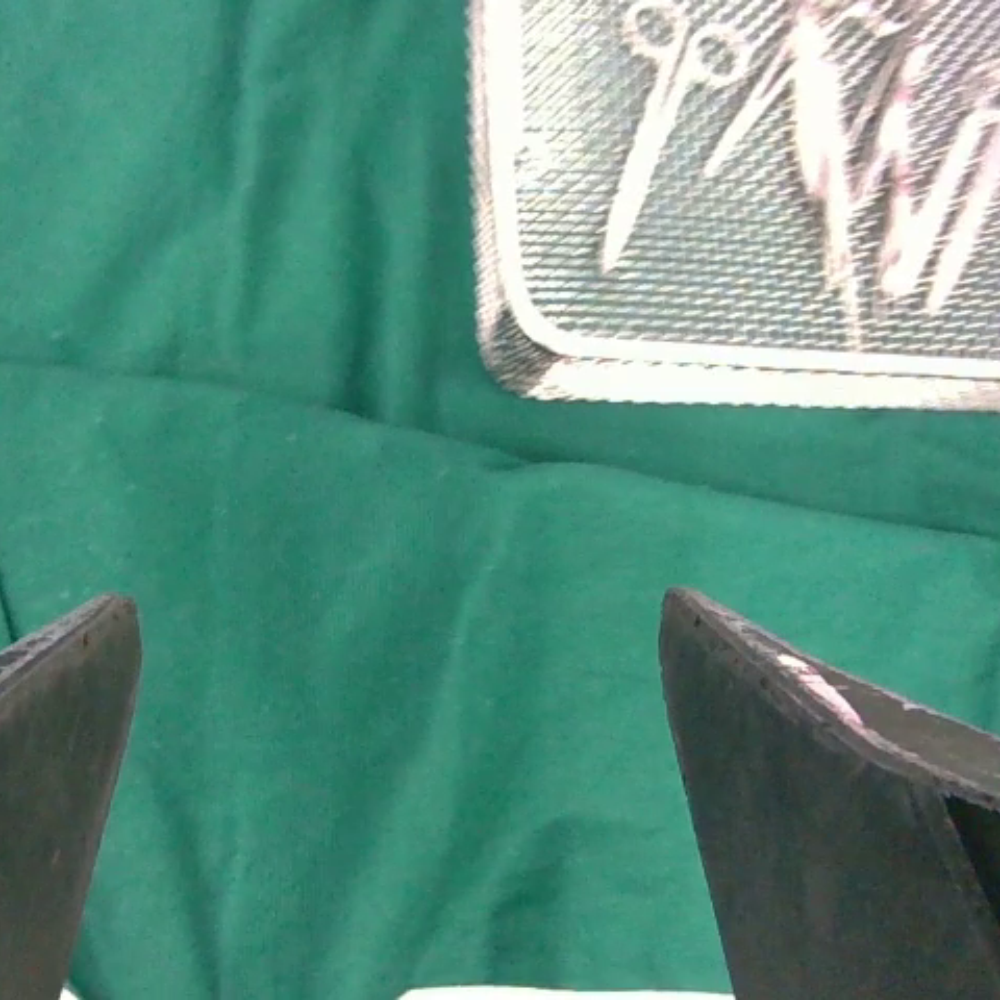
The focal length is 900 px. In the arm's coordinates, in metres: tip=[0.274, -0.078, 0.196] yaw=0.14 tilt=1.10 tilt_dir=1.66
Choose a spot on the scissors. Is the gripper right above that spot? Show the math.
Scissors: pixel (671, 46)
Spot straight below the gripper: (353, 658)
Gap right in the picture ≈ 0.141 m
Gap up in the picture ≈ 0.270 m
Picture right, in the arm's axes = (cos(yaw), sin(yaw)) = (cos(0.14), sin(0.14)) = (0.990, 0.140)
Picture up, in the arm's axes = (-sin(yaw), cos(yaw)) = (-0.140, 0.990)
Move = gap right · picture right + gap up · picture up = 0.141 · (0.990, 0.140) + 0.270 · (-0.140, 0.990) = (0.102, 0.287) m
New position = tip + move = (0.274, -0.078) + (0.102, 0.287) = (0.376, 0.209) m
Length of the move = √(0.102² + 0.287²) = 0.305 m
Lined up (within 0.02 m)? 0.305 ≥ 0.02, so no
